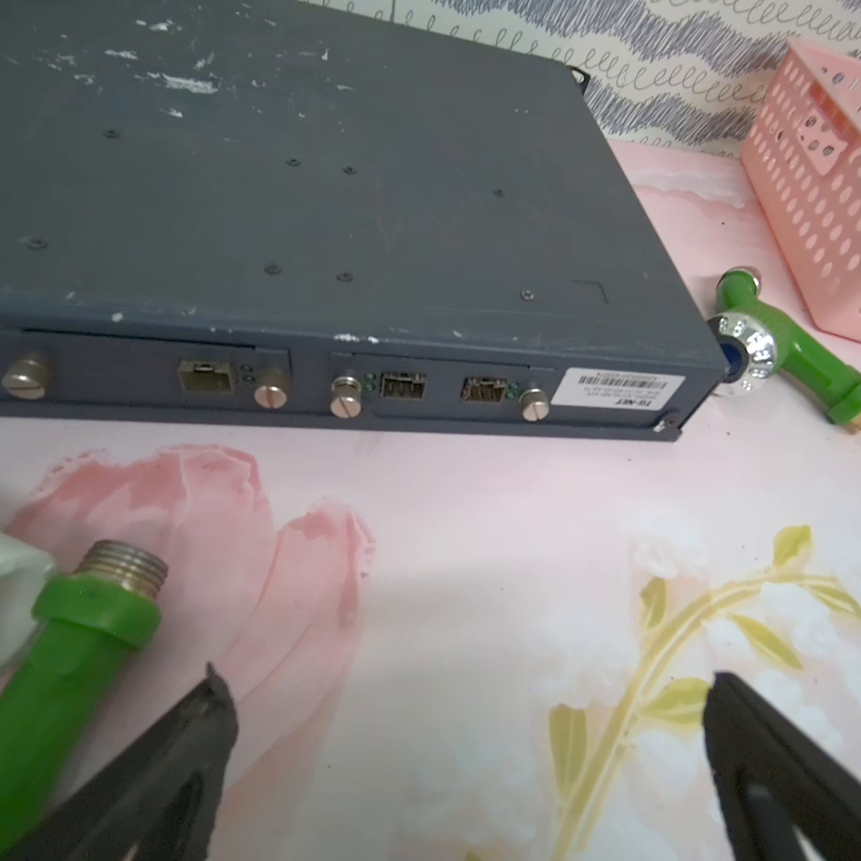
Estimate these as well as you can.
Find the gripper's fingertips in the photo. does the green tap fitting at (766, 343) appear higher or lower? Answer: higher
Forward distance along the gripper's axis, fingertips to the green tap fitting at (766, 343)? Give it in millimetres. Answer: 151 mm
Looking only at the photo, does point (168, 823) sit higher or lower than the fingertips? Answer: lower
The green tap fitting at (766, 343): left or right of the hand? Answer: right
